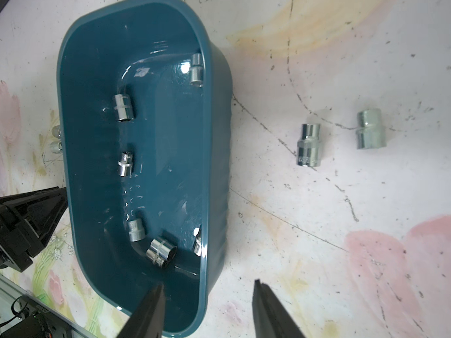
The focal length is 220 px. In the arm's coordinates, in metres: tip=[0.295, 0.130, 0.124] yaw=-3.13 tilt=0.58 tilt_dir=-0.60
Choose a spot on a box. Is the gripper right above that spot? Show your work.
Box: at (167, 138)
Going straight down, the gripper lands at: (268, 217)
Offset right in the image ≈ -0.108 m
Offset up in the image ≈ 0.064 m
Image right, in the arm's axes = (cos(yaw), sin(yaw)) = (cos(-3.13), sin(-3.13)) = (-1.000, -0.012)
Image up, in the arm's axes = (-sin(yaw), cos(yaw)) = (0.012, -1.000)
Move = offset right × image right + offset up × image up = -0.108 × (-1.000, -0.012) + 0.064 × (0.012, -1.000) = (0.109, -0.063) m
New position = tip + move = (0.295, 0.130) + (0.109, -0.063) = (0.404, 0.067) m
Distance to move = √(0.109² + (-0.063)²) = 0.126 m
Lined up (within 0.02 m)? 0.126 ≥ 0.02, so no
